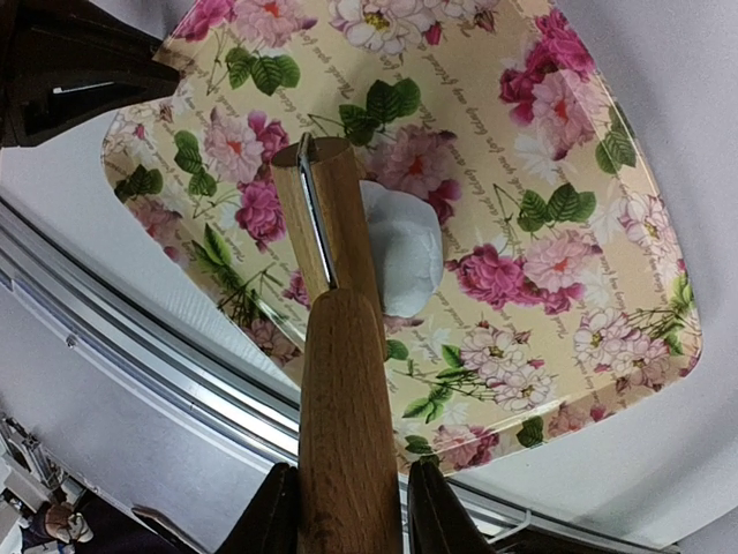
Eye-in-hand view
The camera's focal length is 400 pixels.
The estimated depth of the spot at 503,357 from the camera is 8.0 in.
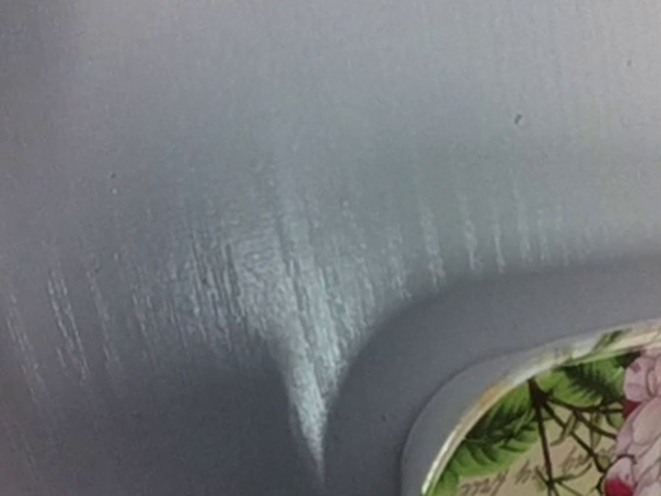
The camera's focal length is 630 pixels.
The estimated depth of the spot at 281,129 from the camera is 3.0 in.
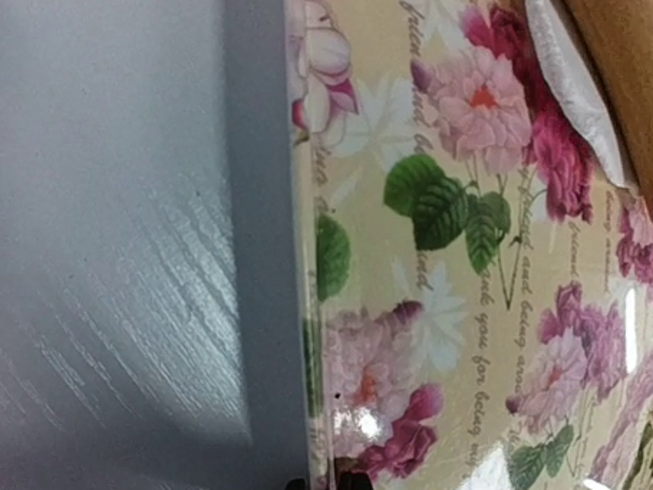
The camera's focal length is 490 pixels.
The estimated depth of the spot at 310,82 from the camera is 3.4 in.
